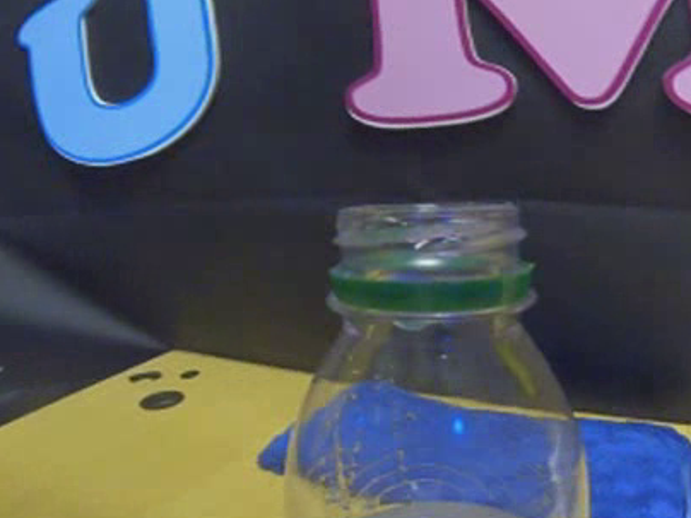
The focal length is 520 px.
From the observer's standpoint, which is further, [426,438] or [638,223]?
[638,223]

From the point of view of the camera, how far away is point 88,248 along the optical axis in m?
0.589

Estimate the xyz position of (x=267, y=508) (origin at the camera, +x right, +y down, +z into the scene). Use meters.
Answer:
(-0.060, 0.190, 0.317)

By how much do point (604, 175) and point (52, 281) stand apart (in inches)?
25.25

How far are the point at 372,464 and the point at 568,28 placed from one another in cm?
32.6

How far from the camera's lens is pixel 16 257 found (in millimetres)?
586

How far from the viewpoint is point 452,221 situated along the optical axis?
0.087m

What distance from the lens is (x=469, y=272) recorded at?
84 millimetres

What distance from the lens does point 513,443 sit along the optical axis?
0.083 meters

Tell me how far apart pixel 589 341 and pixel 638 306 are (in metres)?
0.055

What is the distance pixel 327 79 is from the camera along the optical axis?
392mm

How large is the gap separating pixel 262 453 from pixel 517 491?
1.094 feet

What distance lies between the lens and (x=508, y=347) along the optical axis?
0.290ft

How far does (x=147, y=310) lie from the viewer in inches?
24.42

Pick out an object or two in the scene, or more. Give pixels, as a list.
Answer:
- cloth (650, 484)

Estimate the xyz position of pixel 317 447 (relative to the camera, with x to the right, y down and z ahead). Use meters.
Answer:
(-0.006, 0.040, 0.093)

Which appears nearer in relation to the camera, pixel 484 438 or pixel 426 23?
pixel 484 438
